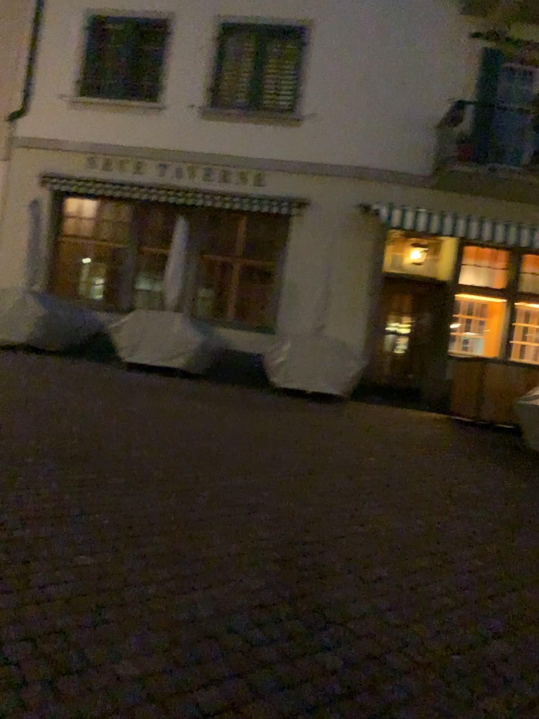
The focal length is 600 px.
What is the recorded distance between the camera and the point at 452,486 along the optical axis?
15.9 feet

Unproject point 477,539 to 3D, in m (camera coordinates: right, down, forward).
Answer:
(1.30, 1.17, 3.73)

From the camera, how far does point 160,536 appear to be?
10.0ft

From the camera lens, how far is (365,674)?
2164 millimetres

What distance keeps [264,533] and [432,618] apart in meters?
1.02

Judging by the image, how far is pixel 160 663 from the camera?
6.72ft

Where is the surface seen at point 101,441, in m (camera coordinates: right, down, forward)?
(-1.28, 0.68, 4.56)

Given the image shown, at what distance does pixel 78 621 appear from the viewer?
2.21 metres

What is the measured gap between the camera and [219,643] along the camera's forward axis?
2209mm

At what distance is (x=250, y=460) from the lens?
477cm

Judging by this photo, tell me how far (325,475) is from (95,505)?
76.9 inches

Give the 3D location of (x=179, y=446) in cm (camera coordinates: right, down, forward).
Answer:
(-72, 77, 483)

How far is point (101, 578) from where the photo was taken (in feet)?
8.34

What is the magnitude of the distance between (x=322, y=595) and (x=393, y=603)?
32 cm

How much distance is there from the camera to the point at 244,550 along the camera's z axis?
305cm

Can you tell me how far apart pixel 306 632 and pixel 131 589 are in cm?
74
